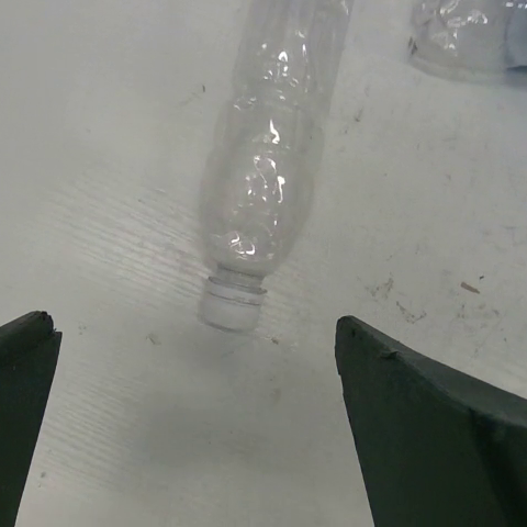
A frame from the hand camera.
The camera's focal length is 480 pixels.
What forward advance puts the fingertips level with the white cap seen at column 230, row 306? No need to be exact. 3 inches from the fingertips.
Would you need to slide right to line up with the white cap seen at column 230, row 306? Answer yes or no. Yes
